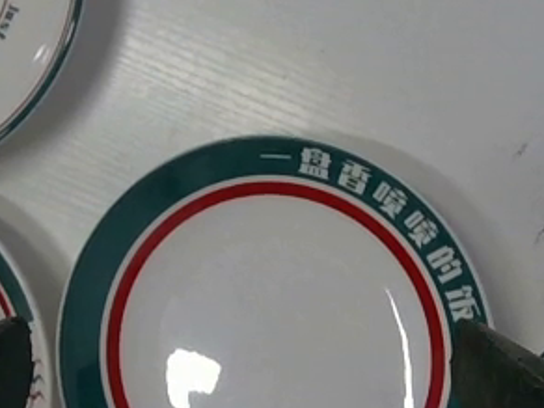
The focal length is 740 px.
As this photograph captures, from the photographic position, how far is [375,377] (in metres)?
0.321

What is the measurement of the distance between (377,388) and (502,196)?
100 millimetres

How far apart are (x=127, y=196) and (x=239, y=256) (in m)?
0.058

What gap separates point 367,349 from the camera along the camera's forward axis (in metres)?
0.322

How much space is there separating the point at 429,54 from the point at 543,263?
0.103 meters

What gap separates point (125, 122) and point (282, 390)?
0.488ft

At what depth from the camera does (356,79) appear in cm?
33.3

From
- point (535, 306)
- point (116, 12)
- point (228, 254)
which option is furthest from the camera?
point (116, 12)

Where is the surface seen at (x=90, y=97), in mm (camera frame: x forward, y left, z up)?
(364, 90, 52)

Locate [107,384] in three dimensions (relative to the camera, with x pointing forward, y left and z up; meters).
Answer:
(0.345, 0.079, -0.087)

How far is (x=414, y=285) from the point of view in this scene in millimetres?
315

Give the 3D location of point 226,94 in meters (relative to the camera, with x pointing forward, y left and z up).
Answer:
(0.347, 0.021, 0.051)

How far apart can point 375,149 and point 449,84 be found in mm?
42

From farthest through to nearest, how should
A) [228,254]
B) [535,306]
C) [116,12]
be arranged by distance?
[116,12], [228,254], [535,306]

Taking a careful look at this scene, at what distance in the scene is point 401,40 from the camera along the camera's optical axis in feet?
1.078

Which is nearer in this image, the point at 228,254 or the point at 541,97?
the point at 541,97

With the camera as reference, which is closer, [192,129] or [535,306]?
[535,306]

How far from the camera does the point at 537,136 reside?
1.028 feet

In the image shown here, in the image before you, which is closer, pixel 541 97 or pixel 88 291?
pixel 541 97

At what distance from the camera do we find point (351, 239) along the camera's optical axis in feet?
1.064

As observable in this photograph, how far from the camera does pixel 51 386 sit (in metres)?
0.346

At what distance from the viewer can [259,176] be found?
0.329m

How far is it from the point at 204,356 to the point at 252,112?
116 mm
